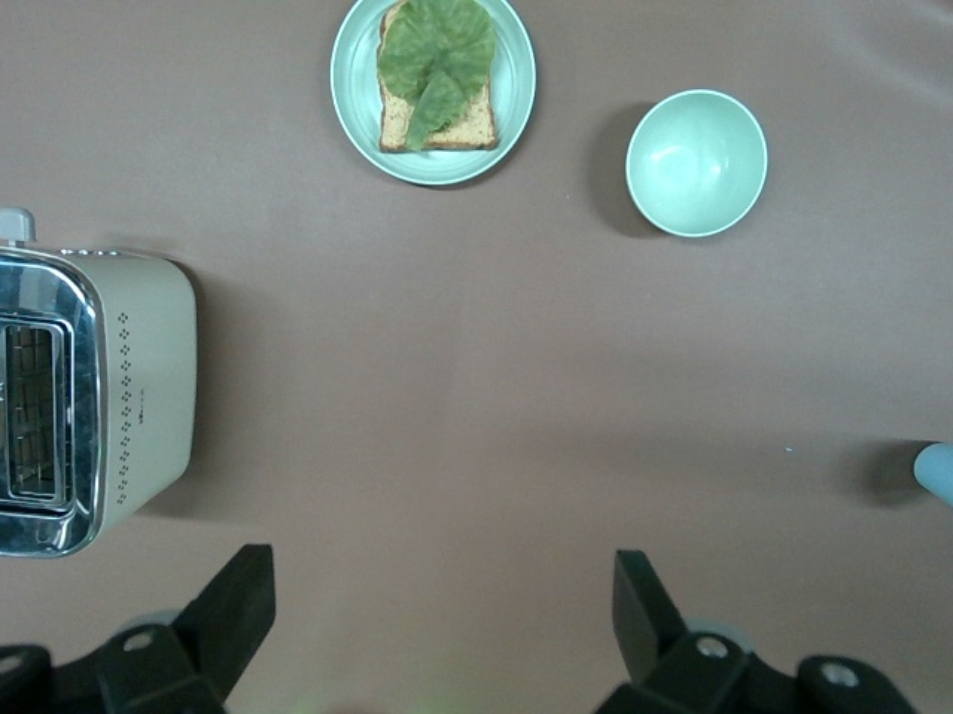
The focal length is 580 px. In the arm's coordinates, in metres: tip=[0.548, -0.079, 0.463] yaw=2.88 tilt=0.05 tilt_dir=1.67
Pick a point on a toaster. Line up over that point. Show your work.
Toaster: pixel (97, 323)
Spot straight below the gripper: (464, 364)
Error right in the picture ~ -0.279 m
Error up in the picture ~ 0.062 m
Picture right, in the arm's axes = (cos(yaw), sin(yaw)) = (cos(2.88), sin(2.88)) = (-0.966, 0.259)
Picture up, in the arm's axes = (-sin(yaw), cos(yaw)) = (-0.259, -0.966)
Move = error right * picture right + error up * picture up = -0.279 * (-0.966, 0.259) + 0.062 * (-0.259, -0.966) = (0.253, -0.132) m
Target = tip + move = (0.548, -0.079) + (0.253, -0.132) = (0.801, -0.211) m
Distance to move = sqrt(0.253**2 + (-0.132)**2) = 0.285 m
Lined up to begin with (within 0.02 m)? 0.285 >= 0.02, so no
